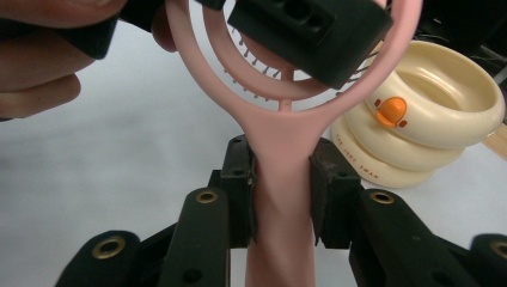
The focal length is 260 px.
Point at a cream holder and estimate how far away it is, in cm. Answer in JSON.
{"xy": [432, 111], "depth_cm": 16.7}
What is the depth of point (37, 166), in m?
0.212
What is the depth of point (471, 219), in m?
0.233
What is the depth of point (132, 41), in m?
0.317
